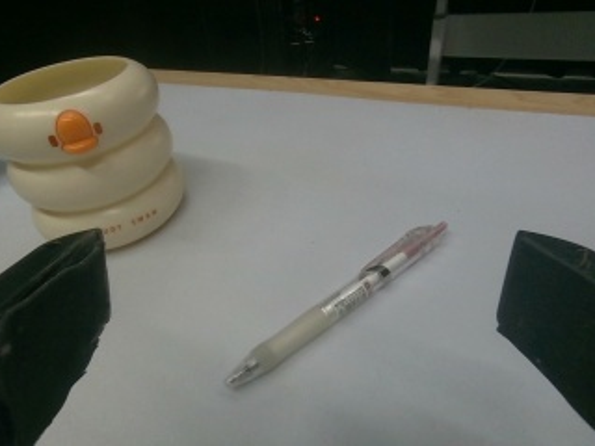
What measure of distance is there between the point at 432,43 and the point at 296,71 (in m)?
0.594

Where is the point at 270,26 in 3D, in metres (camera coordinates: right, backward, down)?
(-0.109, -1.600, -0.781)

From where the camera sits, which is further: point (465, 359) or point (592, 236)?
point (592, 236)

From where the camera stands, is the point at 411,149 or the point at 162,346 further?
the point at 411,149

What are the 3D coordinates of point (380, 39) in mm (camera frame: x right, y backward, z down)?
(346, -1742, -776)

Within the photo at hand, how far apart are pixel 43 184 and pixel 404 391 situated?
0.687ft

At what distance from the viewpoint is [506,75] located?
1.843 meters

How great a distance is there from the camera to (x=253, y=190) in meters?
0.294

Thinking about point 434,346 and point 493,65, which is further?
point 493,65

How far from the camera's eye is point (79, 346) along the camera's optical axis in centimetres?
6.9

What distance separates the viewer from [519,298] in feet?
0.279

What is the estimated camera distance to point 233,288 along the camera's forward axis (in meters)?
0.221

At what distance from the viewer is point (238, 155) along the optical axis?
1.108ft

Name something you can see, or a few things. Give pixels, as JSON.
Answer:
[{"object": "clear pen", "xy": [339, 303]}]

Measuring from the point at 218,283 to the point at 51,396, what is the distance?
0.163 meters

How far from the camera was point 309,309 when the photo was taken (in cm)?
19.7

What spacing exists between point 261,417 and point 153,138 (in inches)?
6.46

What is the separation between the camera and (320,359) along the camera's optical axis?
18.4 centimetres
